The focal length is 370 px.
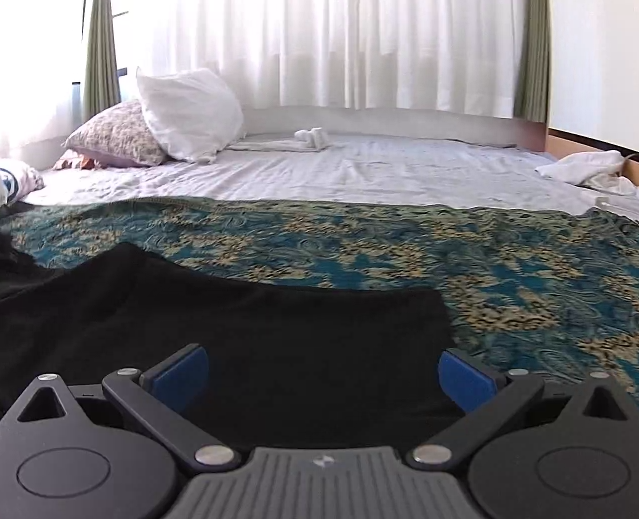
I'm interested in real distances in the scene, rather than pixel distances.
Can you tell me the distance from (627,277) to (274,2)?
1771 millimetres

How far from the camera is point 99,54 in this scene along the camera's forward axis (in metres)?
1.456

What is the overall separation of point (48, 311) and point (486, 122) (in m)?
1.819

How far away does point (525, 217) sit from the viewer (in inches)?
24.08

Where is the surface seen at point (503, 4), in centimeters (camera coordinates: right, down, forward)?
(87.3, -122.3, 132.0)

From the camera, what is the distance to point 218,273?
422 mm

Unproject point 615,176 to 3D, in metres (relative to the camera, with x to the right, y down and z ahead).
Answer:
(0.877, -0.248, 0.833)

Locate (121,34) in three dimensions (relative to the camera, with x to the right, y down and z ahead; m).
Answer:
(-1.072, -1.214, 1.540)

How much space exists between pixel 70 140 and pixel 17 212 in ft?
1.688

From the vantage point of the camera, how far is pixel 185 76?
4.088ft

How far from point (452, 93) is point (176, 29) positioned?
1.403 metres

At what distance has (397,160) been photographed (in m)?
1.123

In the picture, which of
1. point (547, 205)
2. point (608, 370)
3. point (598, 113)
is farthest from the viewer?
point (598, 113)

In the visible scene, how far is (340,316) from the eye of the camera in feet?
0.994

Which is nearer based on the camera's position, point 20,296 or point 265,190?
point 20,296

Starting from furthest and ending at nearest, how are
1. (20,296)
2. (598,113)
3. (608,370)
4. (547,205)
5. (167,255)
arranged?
(598,113) > (547,205) > (167,255) > (20,296) > (608,370)

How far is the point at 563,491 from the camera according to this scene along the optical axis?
0.040m

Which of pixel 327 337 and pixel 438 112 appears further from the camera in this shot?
pixel 438 112

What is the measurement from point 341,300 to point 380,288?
0.083m

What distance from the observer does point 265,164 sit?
1.066m

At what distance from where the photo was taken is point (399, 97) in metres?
1.596

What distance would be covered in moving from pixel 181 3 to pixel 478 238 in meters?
1.847
